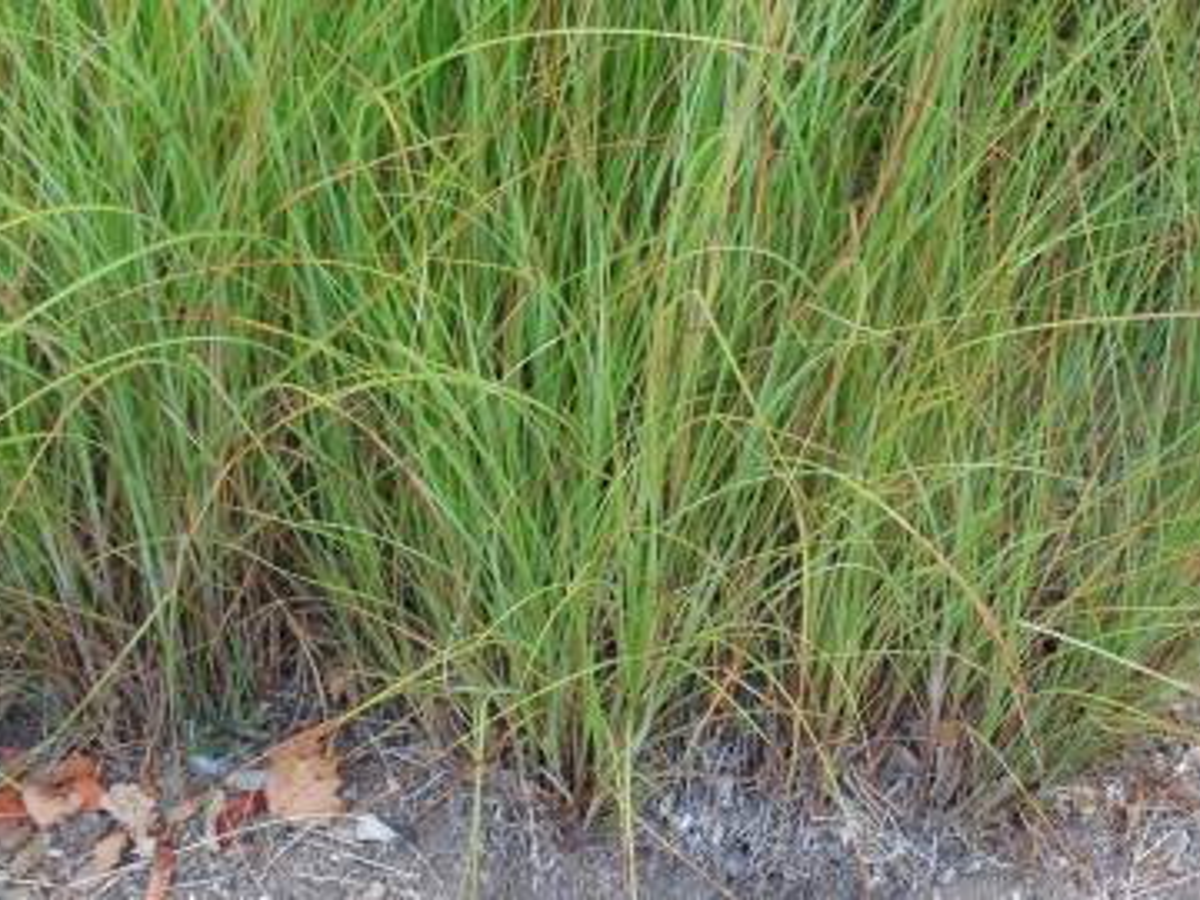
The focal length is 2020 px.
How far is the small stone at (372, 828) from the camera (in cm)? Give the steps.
Endpoints: (352, 832), (399, 834)
True size ≈ 4.8 cm
Apparent size = √((399 − 352)² + (834 − 832)²) = 47 px
Depth = focal length × true size ÷ apparent size = 2020 × 4.8 ÷ 47 = 206.3 cm
